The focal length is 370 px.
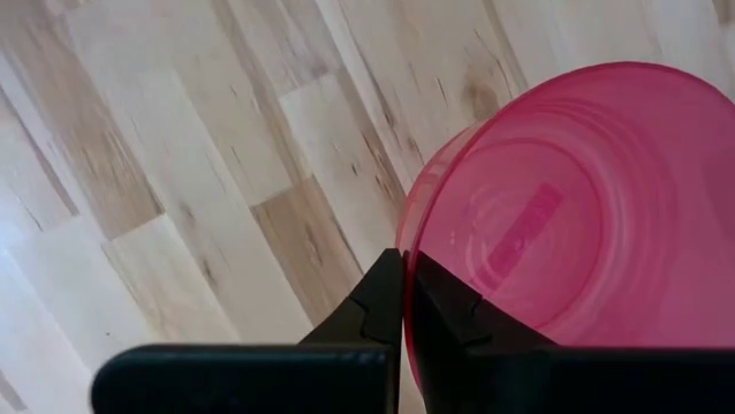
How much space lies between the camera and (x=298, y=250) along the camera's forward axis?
229mm

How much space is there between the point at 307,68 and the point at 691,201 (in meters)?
0.19

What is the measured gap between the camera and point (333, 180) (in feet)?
0.74

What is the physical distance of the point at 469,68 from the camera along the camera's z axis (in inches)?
8.80

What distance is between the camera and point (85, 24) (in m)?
0.21

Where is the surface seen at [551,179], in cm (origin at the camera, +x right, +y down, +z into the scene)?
(6.6, -1.0, 13.3)

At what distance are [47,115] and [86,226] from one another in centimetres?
6.6

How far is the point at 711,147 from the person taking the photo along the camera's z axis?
112 millimetres

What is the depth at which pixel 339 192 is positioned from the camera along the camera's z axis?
0.23 metres

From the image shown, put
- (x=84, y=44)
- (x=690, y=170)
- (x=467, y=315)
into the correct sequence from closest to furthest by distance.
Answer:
(x=467, y=315) → (x=690, y=170) → (x=84, y=44)

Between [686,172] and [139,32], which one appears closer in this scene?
[686,172]

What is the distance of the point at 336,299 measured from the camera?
0.766 feet

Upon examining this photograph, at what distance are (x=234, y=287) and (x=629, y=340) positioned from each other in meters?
0.20

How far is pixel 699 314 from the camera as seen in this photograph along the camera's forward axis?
0.12m

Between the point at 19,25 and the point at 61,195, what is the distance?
3.72 inches

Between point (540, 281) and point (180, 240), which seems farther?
point (180, 240)

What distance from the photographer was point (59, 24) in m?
0.21

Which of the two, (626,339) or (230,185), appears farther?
(230,185)

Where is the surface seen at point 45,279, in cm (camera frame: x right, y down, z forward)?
(-19.2, 4.3, 22.1)

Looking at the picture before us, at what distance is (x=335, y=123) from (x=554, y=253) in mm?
139

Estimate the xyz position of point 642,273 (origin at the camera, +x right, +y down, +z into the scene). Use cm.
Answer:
(10.1, 2.4, 13.4)

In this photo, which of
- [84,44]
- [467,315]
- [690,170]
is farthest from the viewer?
[84,44]

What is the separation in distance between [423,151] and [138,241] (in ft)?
0.59
